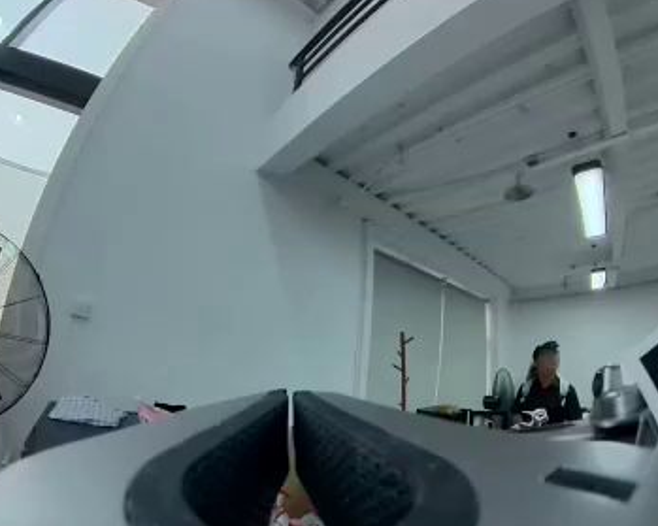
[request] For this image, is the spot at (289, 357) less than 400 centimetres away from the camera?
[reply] yes
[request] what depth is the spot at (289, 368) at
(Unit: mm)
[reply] 2034 millimetres
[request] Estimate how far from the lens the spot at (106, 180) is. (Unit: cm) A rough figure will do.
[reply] 136 centimetres
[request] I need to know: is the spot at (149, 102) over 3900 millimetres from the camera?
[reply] no
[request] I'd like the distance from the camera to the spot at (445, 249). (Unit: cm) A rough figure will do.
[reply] 369 centimetres
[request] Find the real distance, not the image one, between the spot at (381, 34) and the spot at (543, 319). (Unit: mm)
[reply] 5700 millimetres
